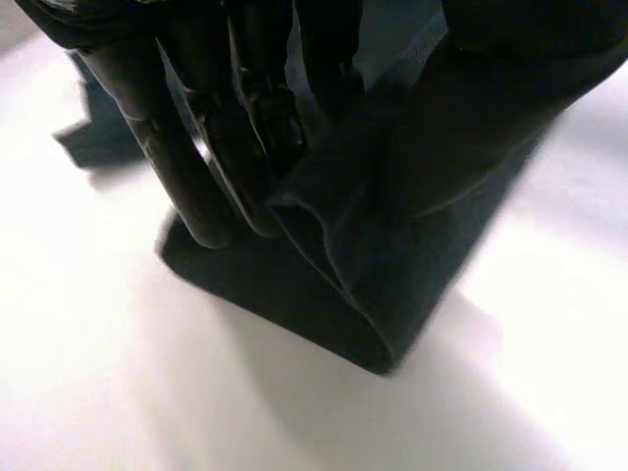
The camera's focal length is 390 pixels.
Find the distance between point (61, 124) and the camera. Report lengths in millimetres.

467

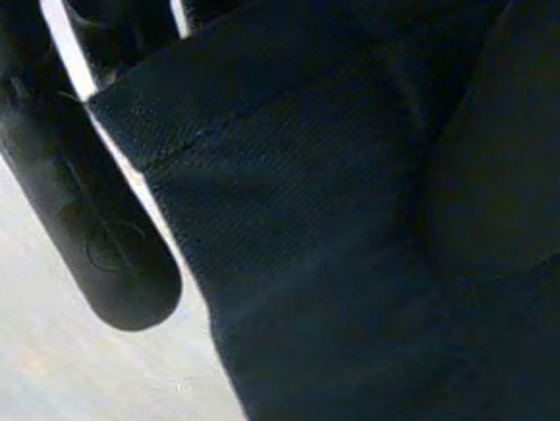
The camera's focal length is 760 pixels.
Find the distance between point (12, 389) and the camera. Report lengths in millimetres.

621

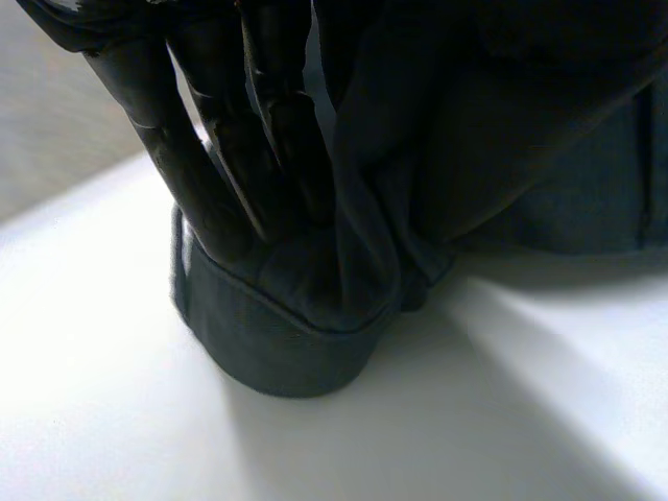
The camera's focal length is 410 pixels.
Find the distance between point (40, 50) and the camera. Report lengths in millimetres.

503

